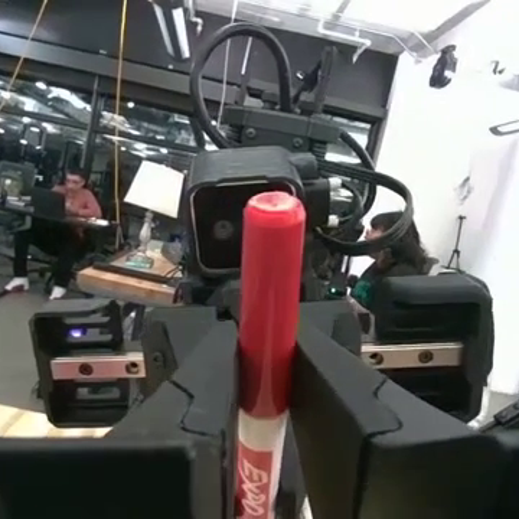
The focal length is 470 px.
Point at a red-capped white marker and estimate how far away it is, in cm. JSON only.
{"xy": [273, 274], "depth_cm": 8.2}
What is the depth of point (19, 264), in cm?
415.9
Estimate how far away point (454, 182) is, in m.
4.244
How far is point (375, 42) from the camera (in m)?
4.438
